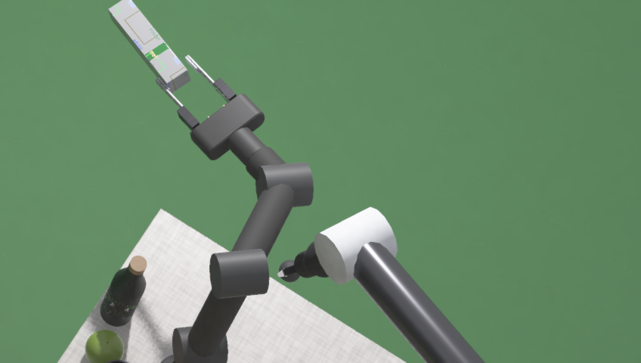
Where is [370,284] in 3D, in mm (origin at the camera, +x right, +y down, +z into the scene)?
(81, 170, 4496)

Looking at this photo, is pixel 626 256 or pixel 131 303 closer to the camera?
pixel 131 303

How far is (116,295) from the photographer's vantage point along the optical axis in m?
4.827

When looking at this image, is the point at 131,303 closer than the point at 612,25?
Yes

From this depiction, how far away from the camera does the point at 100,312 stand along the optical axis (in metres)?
4.939

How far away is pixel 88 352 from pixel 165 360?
0.140 m

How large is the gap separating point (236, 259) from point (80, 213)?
5.330 feet

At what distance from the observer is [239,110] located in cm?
468.6

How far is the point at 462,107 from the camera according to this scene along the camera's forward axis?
6338 mm

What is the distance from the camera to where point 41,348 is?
19.205 ft

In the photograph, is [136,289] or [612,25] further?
[612,25]

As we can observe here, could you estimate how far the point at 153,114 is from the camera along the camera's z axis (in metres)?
6.142

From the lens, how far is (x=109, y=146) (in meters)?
6.084

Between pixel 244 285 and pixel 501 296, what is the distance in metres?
1.820

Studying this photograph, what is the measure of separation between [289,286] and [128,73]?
611mm

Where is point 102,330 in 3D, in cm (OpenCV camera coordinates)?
(-39.0, 26.5, 487.9)

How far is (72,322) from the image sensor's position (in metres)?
5.894
